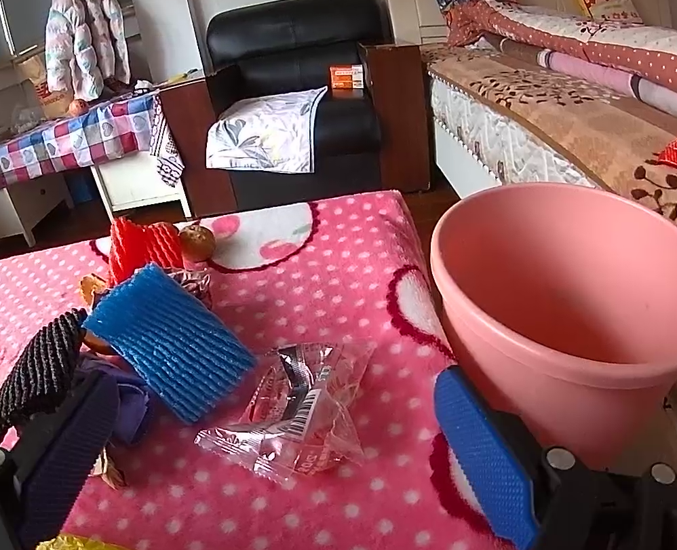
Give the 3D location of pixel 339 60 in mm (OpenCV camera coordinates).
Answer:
(27, -887, 1584)

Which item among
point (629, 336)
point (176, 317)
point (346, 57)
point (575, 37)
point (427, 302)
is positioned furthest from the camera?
point (346, 57)

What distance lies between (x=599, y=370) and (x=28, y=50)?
2.829m

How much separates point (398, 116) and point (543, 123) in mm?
786

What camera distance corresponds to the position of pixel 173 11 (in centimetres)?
160.2

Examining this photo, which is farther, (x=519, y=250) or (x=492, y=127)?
(x=492, y=127)

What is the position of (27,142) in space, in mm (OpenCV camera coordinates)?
(-1269, -549, 1313)

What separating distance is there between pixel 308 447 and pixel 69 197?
2.346 meters

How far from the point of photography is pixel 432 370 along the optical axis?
0.732ft

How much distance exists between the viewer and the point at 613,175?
443 mm

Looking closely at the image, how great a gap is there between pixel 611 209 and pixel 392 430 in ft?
0.902

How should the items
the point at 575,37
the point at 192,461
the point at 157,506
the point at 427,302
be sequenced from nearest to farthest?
the point at 157,506
the point at 192,461
the point at 427,302
the point at 575,37

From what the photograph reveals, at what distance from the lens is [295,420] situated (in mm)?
180

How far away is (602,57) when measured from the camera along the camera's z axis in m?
0.683

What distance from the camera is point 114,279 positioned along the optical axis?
0.279 metres

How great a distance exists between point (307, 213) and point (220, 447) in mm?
250

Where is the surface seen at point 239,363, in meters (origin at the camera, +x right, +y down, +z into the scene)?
(-0.055, 0.050, 0.227)

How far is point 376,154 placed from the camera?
1412 mm

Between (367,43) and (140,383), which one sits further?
(367,43)

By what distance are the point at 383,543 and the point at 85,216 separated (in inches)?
84.14

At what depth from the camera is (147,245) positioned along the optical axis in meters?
0.315

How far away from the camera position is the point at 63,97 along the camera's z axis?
4.750 ft

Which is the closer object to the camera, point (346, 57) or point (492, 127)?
point (492, 127)
